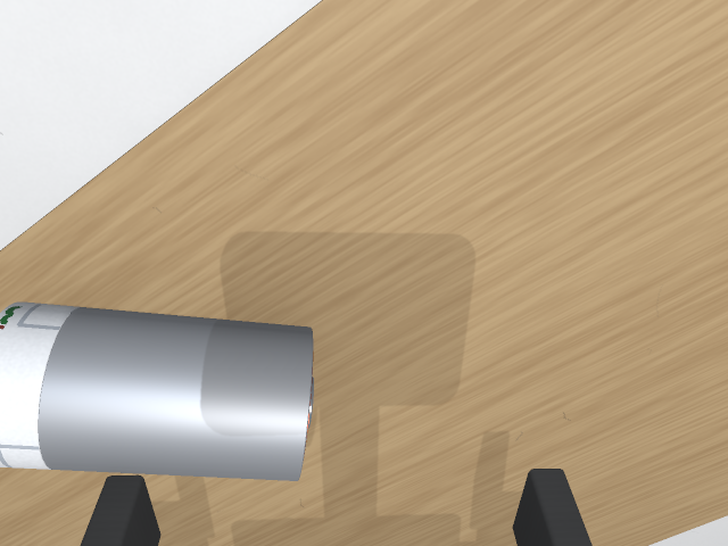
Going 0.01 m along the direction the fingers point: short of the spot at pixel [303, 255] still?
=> Yes.
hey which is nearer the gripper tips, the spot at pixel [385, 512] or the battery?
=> The battery.
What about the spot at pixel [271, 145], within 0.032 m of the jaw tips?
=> No.
